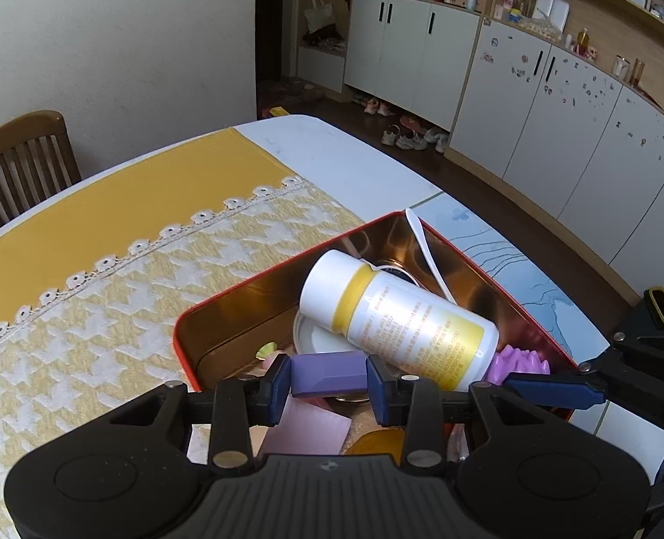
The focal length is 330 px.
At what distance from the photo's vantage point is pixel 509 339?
20.4 cm

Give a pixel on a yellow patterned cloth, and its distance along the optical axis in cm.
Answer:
[88, 320], 21.7 cm

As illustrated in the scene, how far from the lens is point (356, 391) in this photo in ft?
0.461

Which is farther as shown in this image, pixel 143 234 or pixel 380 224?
pixel 143 234

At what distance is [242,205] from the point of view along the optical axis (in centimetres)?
32.0

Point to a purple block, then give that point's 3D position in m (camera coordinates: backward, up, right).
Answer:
(326,372), at (-0.144, -0.046, -0.002)

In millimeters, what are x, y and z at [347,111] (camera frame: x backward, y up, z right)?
(-2333, 1216, 117)

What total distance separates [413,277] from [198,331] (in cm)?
17.1

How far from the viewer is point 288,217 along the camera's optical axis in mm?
315

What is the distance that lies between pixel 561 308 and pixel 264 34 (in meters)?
2.986

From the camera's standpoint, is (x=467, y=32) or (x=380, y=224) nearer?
(x=380, y=224)

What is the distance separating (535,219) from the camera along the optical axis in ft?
5.357

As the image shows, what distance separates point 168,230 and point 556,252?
1800 mm

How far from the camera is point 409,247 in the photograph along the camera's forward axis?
251 mm

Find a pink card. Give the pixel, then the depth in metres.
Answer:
[304,431], 0.161 metres

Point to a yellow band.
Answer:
(354, 299)

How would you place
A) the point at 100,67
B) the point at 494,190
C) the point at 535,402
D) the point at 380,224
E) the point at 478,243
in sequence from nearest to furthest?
the point at 535,402, the point at 380,224, the point at 478,243, the point at 100,67, the point at 494,190

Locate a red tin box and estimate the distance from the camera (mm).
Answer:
(242, 287), 183 mm

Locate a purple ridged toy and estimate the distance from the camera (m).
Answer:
(521, 364), 0.167 m

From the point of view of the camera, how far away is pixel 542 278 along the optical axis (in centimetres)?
29.9

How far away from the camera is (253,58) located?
1011 mm

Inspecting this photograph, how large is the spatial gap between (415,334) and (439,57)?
2022 mm

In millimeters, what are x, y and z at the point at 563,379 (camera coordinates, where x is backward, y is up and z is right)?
(-124, -51, 112)
